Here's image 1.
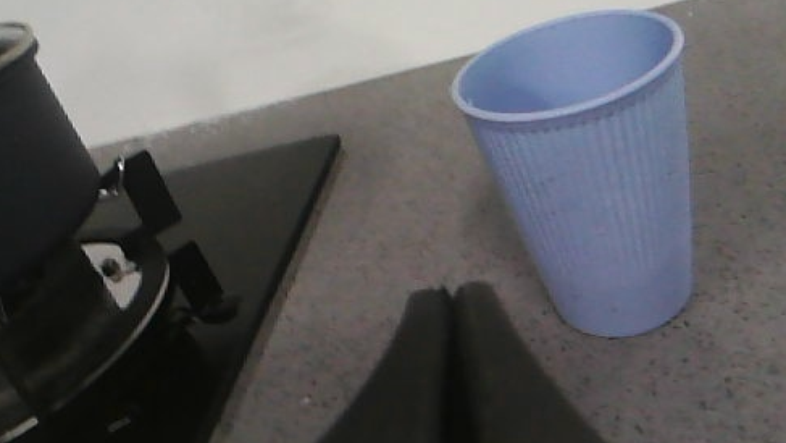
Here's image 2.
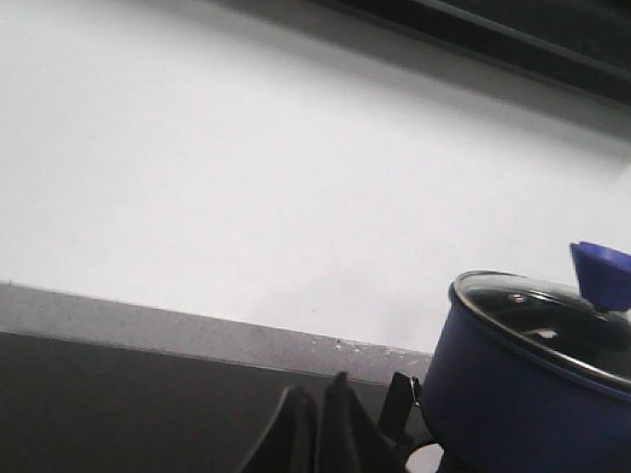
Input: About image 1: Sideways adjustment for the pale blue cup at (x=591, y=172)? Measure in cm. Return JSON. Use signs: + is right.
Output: {"right_cm": 4.3}
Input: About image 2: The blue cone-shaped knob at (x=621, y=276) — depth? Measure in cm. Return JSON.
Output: {"value_cm": 32.9}
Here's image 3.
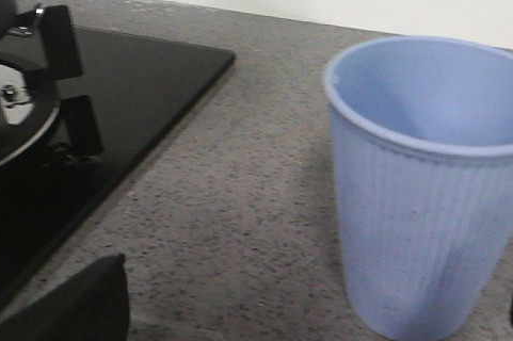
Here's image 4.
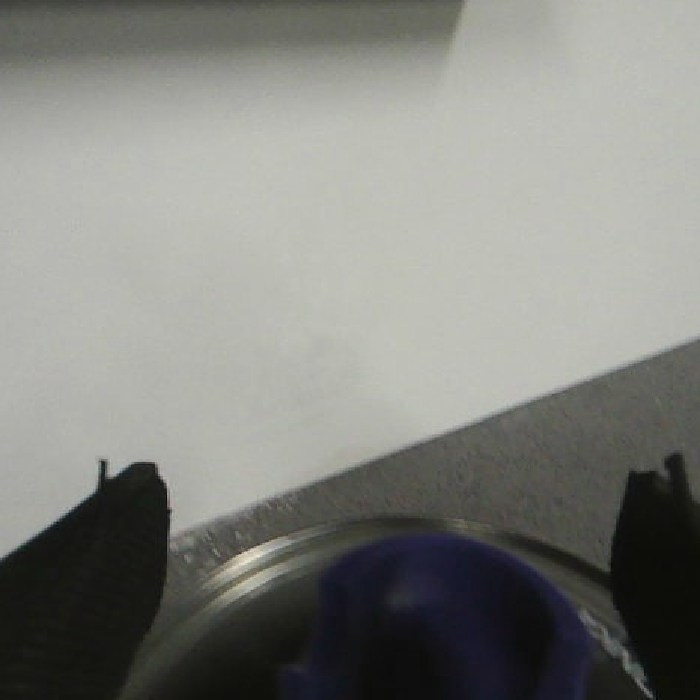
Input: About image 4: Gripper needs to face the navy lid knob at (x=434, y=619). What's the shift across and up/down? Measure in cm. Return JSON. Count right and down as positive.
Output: {"right_cm": 0.9, "down_cm": 4.7}
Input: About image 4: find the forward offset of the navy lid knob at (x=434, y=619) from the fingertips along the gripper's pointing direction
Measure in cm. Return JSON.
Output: {"value_cm": 3.0}
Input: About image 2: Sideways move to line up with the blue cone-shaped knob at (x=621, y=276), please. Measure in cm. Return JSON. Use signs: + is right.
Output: {"right_cm": 16.8}
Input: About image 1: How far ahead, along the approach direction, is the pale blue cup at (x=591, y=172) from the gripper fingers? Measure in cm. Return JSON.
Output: {"value_cm": 13.2}
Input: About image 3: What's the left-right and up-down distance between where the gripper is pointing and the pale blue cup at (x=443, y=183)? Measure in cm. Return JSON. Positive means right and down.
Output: {"right_cm": 3.3, "down_cm": -0.8}
